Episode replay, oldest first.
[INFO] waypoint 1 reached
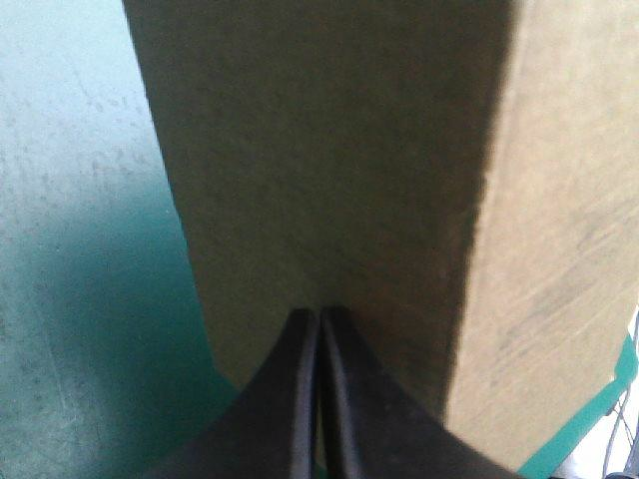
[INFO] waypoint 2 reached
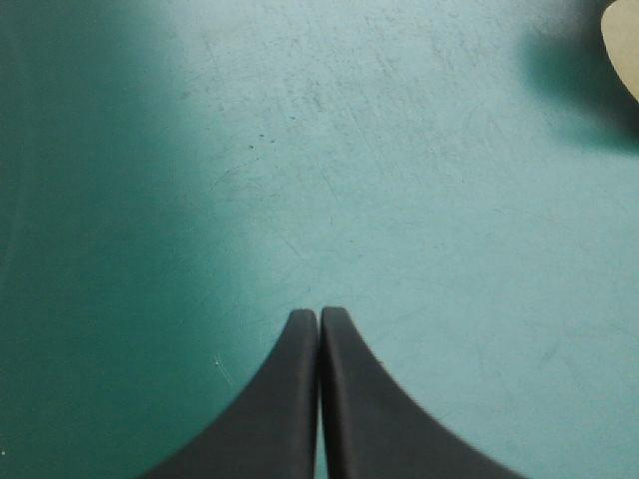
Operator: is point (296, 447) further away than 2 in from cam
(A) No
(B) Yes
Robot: (B) Yes
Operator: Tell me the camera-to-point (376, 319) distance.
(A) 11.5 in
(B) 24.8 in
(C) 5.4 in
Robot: (A) 11.5 in
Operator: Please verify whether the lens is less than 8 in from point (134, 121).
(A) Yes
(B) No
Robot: (B) No
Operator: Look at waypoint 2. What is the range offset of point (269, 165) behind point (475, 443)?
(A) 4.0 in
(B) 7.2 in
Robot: (A) 4.0 in
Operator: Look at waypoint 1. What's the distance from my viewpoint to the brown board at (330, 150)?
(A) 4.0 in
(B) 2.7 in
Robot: (A) 4.0 in
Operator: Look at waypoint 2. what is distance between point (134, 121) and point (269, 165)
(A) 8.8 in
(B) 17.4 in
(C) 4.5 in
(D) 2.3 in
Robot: (C) 4.5 in
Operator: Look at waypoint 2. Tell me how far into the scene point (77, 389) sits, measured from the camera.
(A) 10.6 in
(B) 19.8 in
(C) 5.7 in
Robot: (A) 10.6 in
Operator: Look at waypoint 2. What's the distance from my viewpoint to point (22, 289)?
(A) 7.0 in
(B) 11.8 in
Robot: (B) 11.8 in
